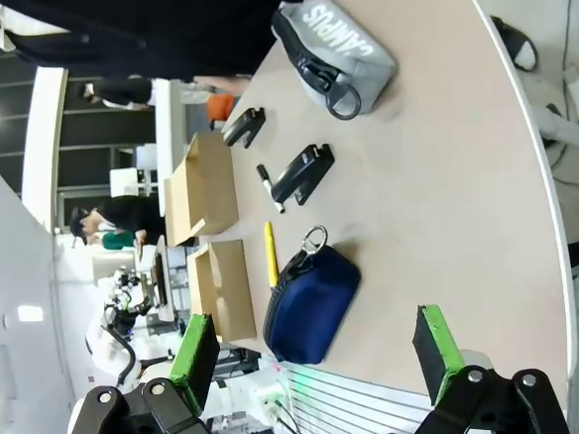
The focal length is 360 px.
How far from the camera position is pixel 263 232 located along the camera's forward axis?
743 millimetres

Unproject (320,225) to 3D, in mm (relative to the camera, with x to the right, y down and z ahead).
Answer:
(47, 13, 539)

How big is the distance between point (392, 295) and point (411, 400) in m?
0.30

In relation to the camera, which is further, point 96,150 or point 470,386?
point 96,150

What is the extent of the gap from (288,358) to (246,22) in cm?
68.2

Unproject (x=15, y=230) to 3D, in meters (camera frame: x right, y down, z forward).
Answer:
(-3.282, 0.134, 3.424)

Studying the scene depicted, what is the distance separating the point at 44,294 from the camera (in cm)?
433.6

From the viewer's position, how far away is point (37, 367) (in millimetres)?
3389

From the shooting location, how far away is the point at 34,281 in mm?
3948

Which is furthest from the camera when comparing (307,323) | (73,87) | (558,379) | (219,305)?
(73,87)

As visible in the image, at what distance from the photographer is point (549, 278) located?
0.23 metres

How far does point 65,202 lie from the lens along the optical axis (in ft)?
17.58

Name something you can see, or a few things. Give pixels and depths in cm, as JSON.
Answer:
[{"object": "grey pouch", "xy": [334, 42], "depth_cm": 40.2}, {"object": "navy pouch", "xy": [314, 300], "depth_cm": 46.2}]

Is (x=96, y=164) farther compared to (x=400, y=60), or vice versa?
(x=96, y=164)

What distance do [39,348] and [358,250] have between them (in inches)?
191.48

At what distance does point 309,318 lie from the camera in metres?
0.48

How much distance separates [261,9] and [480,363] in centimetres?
79.7

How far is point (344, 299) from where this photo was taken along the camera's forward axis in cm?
46.5
